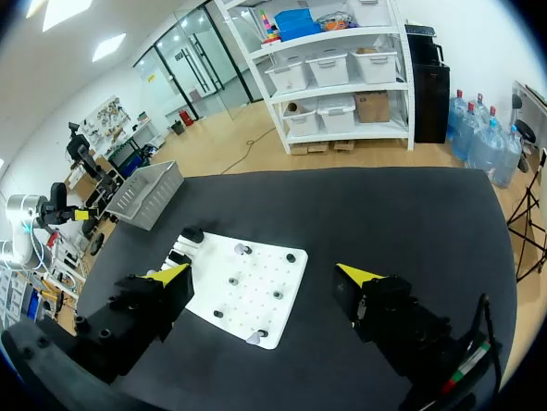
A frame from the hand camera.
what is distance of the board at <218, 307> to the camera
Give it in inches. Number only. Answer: 10.8
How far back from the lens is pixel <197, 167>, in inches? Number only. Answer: 94.0
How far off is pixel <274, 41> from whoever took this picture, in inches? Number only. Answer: 40.9
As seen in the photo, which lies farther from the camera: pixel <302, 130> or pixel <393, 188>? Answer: pixel <302, 130>
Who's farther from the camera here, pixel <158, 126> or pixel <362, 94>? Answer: pixel <158, 126>
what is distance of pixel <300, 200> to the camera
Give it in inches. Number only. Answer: 14.6
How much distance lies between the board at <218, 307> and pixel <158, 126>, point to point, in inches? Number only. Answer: 194.2
